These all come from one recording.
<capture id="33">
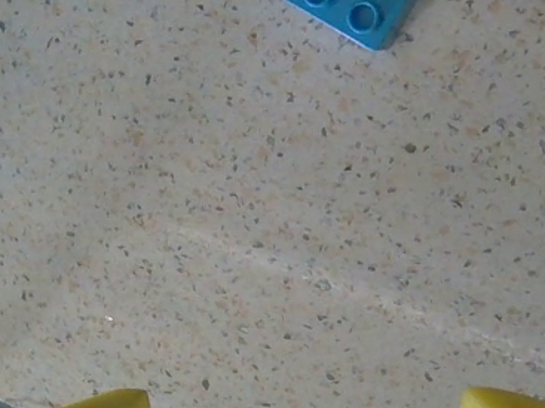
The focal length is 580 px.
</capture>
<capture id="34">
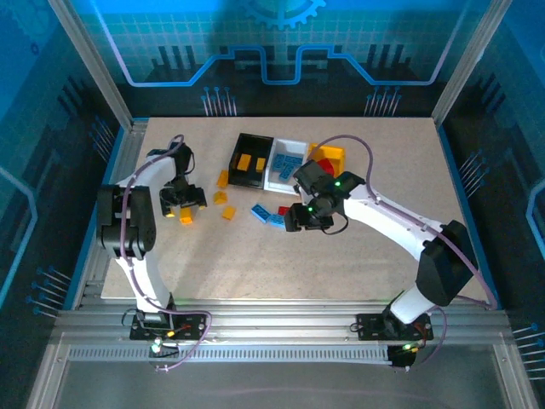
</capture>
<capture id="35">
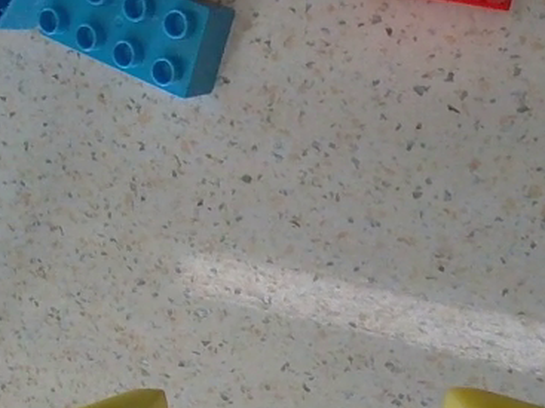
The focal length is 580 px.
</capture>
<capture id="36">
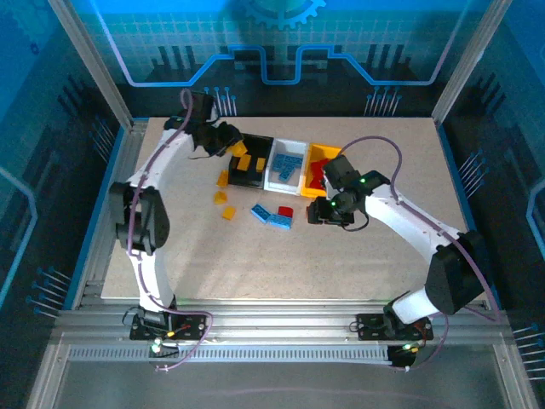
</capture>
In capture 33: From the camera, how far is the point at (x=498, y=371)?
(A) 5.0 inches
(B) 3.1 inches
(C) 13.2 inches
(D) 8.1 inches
(D)
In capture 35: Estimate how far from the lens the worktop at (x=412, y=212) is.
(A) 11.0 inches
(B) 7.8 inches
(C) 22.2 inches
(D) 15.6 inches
(B)
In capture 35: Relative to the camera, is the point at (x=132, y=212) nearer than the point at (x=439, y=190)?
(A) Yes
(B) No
(B)
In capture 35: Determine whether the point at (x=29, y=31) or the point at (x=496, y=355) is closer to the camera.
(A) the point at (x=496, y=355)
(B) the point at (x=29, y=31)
(A)
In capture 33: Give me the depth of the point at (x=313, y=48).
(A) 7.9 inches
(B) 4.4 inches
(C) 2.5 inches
(A)
